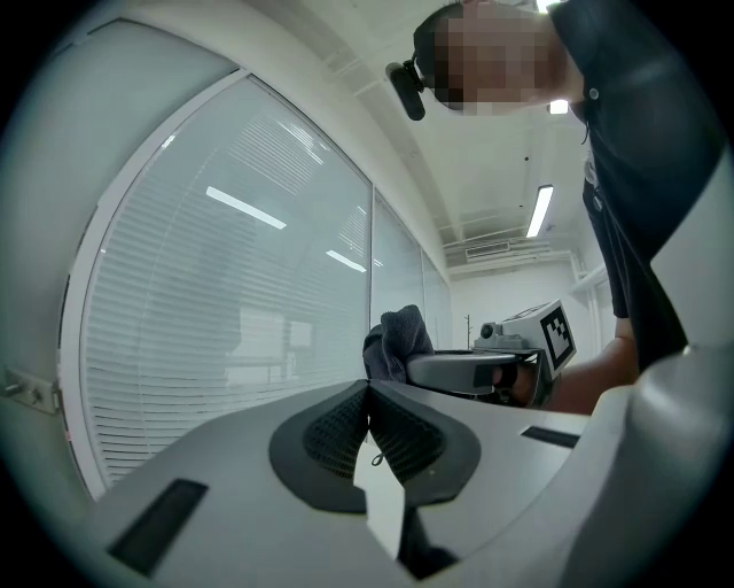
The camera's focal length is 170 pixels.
Tell me how far into the scene the spot at pixel [343, 136] sits, measured from the camera.
Answer:
905 millimetres
How far off is the spot at pixel [299, 331] from whoever took this picture?
Answer:
597 millimetres
Depth estimate for the spot at pixel [476, 299], please.
Answer:
2917 millimetres
need distance the spot at pixel [476, 299] to the spot at pixel [371, 267]
Answer:
2793 millimetres
Which object has the greater depth, the spot at pixel [522, 307] or the spot at pixel [371, 267]?
Answer:
the spot at pixel [522, 307]
Checking: how far is the spot at pixel [389, 448] from my camera right now?
Answer:
78 millimetres
